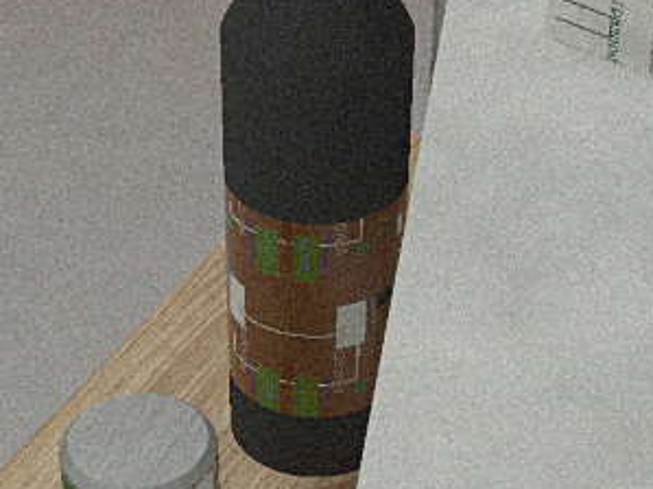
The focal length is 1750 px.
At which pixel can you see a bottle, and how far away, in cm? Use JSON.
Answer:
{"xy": [313, 177], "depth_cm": 78.0}

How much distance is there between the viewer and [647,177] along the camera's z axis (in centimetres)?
59.8

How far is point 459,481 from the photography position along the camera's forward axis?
1.563 feet

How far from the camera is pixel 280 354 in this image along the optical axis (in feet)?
2.767

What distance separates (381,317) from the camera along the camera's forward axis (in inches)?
33.19

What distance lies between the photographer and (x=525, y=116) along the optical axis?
2.065ft

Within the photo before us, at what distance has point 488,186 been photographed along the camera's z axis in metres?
0.593

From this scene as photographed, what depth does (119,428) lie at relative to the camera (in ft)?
2.394
